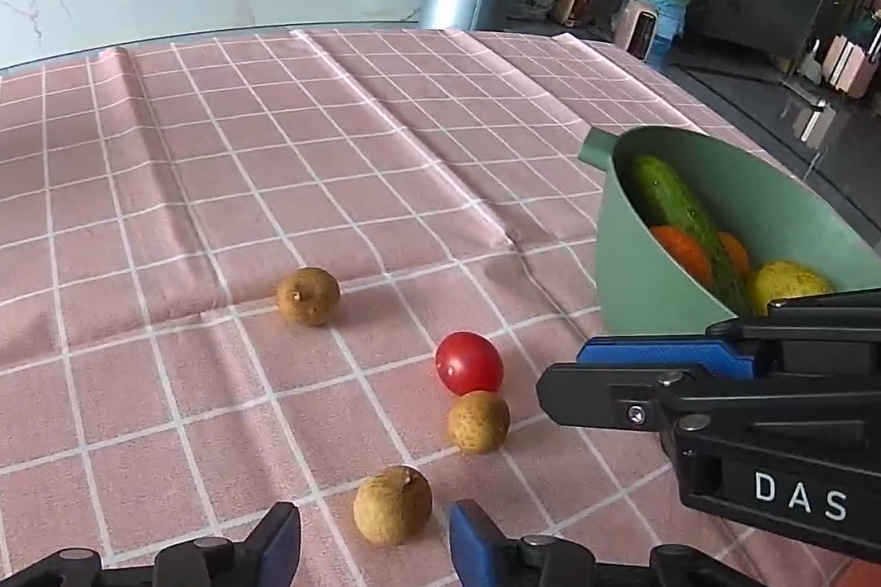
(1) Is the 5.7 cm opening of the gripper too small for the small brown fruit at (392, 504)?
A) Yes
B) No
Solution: B)
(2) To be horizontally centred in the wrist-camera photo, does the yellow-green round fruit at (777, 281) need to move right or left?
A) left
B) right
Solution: A)
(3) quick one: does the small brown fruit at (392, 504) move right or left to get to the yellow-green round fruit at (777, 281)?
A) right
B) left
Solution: A)
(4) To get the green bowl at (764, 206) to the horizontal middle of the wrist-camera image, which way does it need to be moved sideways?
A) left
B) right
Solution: A)
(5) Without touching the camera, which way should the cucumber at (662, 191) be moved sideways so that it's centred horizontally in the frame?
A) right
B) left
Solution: B)
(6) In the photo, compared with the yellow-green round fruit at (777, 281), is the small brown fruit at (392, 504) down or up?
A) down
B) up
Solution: A)
